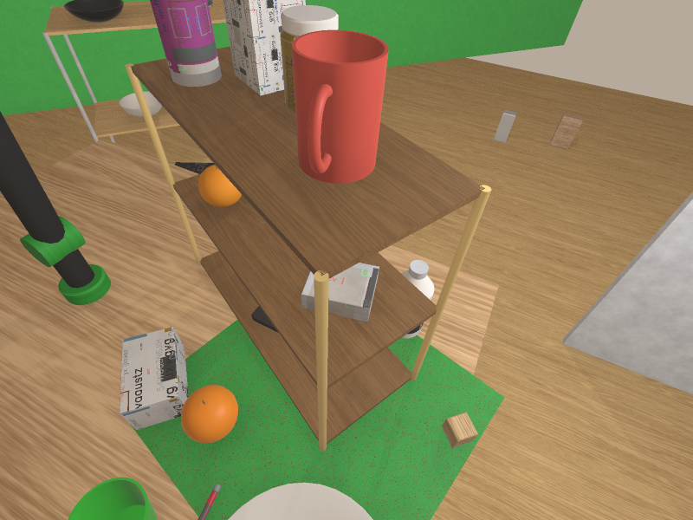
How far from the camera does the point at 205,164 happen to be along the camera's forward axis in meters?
1.580

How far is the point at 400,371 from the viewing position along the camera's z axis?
644mm

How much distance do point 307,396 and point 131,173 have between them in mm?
782

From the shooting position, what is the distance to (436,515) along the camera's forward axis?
128.3cm

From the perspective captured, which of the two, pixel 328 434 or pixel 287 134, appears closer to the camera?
pixel 287 134

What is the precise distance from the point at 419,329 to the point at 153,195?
2.375ft

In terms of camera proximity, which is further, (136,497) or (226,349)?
(226,349)

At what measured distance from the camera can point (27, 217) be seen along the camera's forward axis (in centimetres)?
56.3

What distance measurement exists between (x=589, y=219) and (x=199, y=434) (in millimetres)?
2598

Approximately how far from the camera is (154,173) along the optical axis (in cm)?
100.5

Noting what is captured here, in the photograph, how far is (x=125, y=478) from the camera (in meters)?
0.459

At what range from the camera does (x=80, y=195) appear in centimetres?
93.2

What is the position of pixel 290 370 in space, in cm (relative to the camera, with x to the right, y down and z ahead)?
(-9.4, 18.6, 63.6)

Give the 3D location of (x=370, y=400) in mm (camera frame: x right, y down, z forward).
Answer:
(38, 226, 607)

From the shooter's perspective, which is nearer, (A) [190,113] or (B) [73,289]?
(A) [190,113]

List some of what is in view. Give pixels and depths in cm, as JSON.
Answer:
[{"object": "box", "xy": [346, 292], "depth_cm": 47.1}, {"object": "block", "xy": [459, 430], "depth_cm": 55.6}, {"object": "mug", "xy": [342, 105], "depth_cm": 29.7}]

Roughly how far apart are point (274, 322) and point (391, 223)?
0.228m

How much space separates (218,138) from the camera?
0.396m
